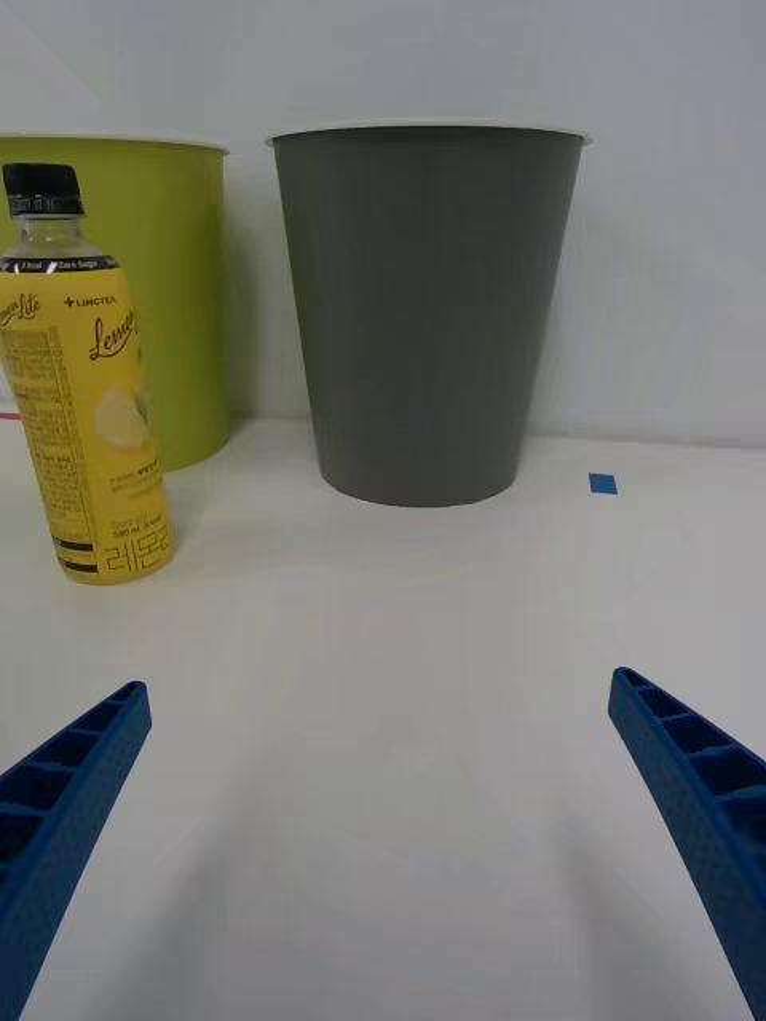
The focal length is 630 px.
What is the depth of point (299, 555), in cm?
37.9
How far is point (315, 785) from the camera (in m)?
0.229
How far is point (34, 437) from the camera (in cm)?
31.1
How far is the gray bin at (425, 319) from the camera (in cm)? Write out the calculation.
Real size ≈ 23.0 cm
Opposite edges: (428, 125), (428, 508)
Size in pixels = 508 - 125 = 383 px
Distance = focal length * real size / size in pixels = 630 * 23.0 / 383 = 37.8 cm
